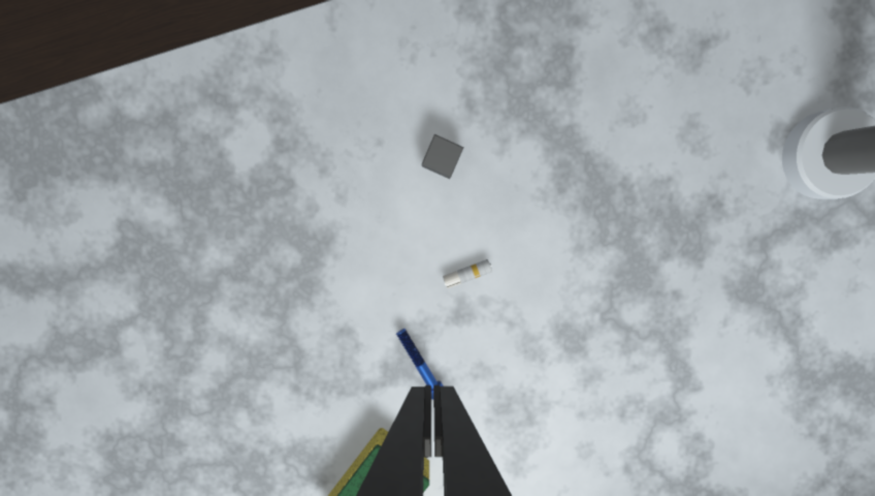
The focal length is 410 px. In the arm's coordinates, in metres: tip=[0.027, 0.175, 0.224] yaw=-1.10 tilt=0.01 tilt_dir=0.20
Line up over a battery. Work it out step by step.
Battery: pixel (467, 274)
Spot straight below the gripper: (430, 269)
Error right in the image ≈ 0.038 m
Error up in the image ≈ -0.004 m
Image right, in the arm's axes = (cos(yaw), sin(yaw)) = (cos(-1.10), sin(-1.10)) = (0.454, -0.891)
Image up, in the arm's axes = (-sin(yaw), cos(yaw)) = (0.891, 0.454)
Move = error right × image right + error up × image up = 0.038 × (0.454, -0.891) + (-0.004) × (0.891, 0.454) = (0.014, -0.036) m
Goal = tip + move = (0.027, 0.175) + (0.014, -0.036) = (0.041, 0.139) m
Length of the move = √(0.014² + (-0.036)²) = 0.039 m
Lined up before moving (within 0.02 m)? 0.039 ≥ 0.02, so no
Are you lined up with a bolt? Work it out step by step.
Bolt: pixel (417, 360)
Spot straight below the gripper: (430, 269)
Error right in the image ≈ -0.014 m
Error up in the image ≈ -0.093 m
Image right, in the arm's axes = (cos(yaw), sin(yaw)) = (cos(-1.10), sin(-1.10)) = (0.454, -0.891)
Image up, in the arm's axes = (-sin(yaw), cos(yaw)) = (0.891, 0.454)
Move = error right × image right + error up × image up = -0.014 × (0.454, -0.891) + (-0.093) × (0.891, 0.454) = (-0.089, -0.030) m
Goal = tip + move = (0.027, 0.175) + (-0.089, -0.030) = (-0.062, 0.145) m
Length of the move = √((-0.089)² + (-0.030)²) = 0.094 m
Lined up (within 0.02 m)? 0.094 ≥ 0.02, so no
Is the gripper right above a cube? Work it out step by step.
Cube: pixel (442, 156)
Spot straight below the gripper: (430, 269)
Error right in the image ≈ 0.012 m
Error up in the image ≈ 0.112 m
Image right, in the arm's axes = (cos(yaw), sin(yaw)) = (cos(-1.10), sin(-1.10)) = (0.454, -0.891)
Image up, in the arm's axes = (-sin(yaw), cos(yaw)) = (0.891, 0.454)
Move = error right × image right + error up × image up = 0.012 × (0.454, -0.891) + 0.112 × (0.891, 0.454) = (0.105, 0.040) m
Goal = tip + move = (0.027, 0.175) + (0.105, 0.040) = (0.132, 0.215) m
Length of the move = √(0.105² + 0.040²) = 0.112 m
Lined up (within 0.02 m)? 0.112 ≥ 0.02, so no
